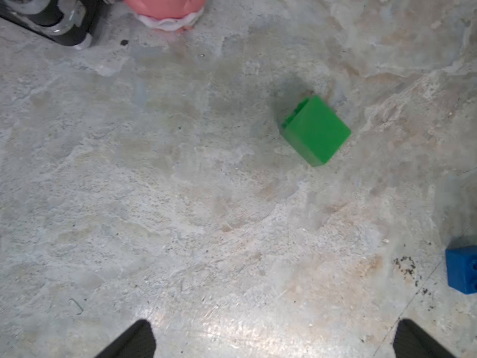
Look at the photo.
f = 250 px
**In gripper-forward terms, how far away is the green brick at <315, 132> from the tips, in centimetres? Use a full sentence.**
Along the tool axis, the green brick at <315, 132> sits beyond the tool tip by 11.9 cm.

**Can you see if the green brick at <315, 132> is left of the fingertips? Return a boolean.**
False

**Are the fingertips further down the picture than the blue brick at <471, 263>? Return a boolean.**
True.

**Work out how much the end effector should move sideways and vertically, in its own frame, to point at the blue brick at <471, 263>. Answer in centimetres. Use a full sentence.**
Move the gripper 16.5 cm to the right and 6.5 cm down.

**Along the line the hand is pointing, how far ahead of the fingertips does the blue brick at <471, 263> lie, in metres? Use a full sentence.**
The along-axis distance from the fingertips to the blue brick at <471, 263> works out to 0.098 m.

